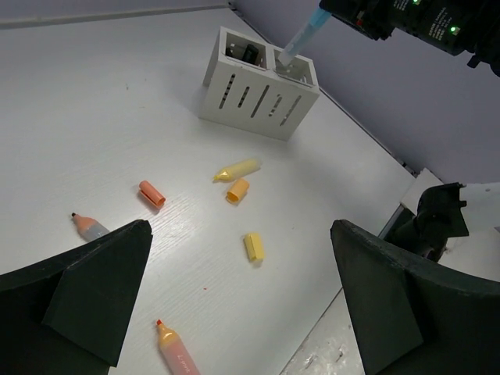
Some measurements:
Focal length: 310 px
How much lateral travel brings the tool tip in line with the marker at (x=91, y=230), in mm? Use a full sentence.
Compared with the fingertips, the marker at (x=91, y=230) sits off to the side by 193mm left.
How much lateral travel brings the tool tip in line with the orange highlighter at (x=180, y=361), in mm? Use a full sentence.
Compared with the fingertips, the orange highlighter at (x=180, y=361) sits off to the side by 74mm left.
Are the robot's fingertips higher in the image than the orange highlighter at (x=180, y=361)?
Yes.
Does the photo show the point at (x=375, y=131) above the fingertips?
Yes.
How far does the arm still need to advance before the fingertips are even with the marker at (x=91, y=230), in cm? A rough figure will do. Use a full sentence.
Along where the gripper points, the separation between its tips and the marker at (x=91, y=230) is 12cm.
